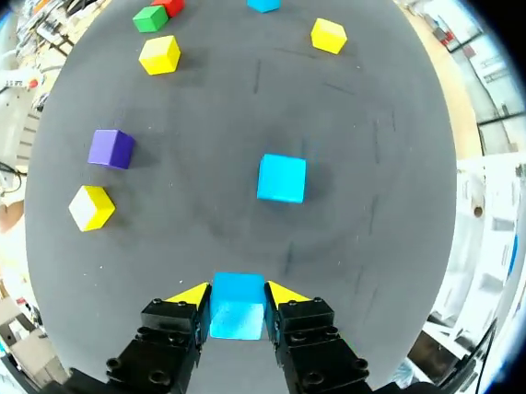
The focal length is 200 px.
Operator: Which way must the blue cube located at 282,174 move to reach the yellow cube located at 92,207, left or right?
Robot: Left.
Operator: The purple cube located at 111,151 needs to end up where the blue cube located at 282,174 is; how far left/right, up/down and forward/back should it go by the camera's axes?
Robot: 13.2 cm right, 2.4 cm down, 0.3 cm forward.
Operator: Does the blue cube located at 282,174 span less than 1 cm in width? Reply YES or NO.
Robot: NO.
